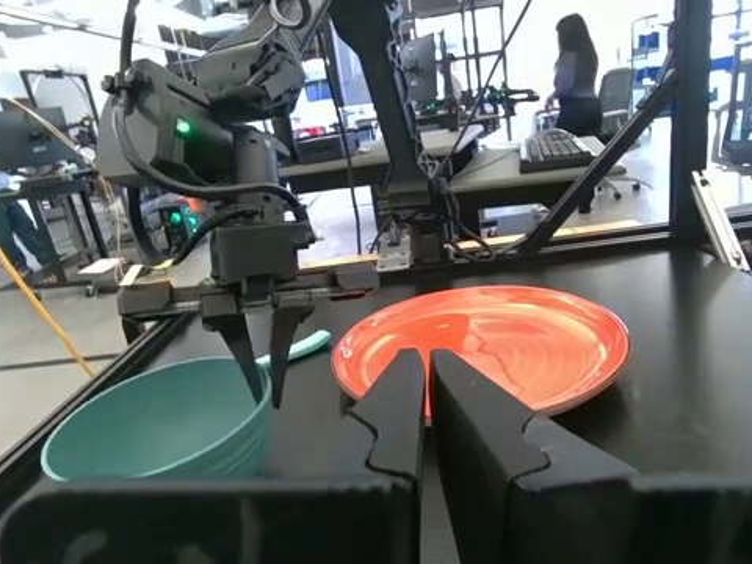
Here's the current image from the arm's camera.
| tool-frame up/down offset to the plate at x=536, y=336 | 16.1 centimetres down |
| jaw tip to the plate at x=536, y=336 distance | 41.8 centimetres |
